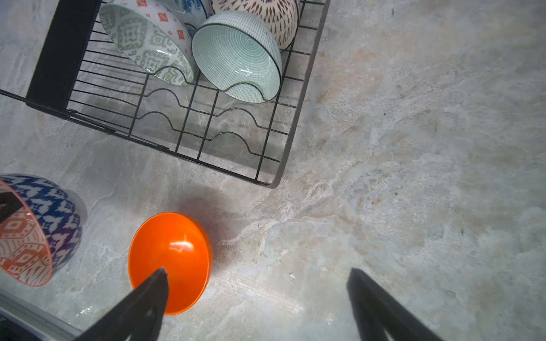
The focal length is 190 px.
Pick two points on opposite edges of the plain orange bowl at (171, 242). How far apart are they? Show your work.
Actual size ≈ 11.2 cm
Edge pixels: (136, 232), (205, 288)
Apparent size = sqrt((205 - 136)^2 + (288 - 232)^2) = 89 px
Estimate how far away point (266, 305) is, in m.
0.26
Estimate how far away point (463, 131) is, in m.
0.23
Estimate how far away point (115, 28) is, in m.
0.26
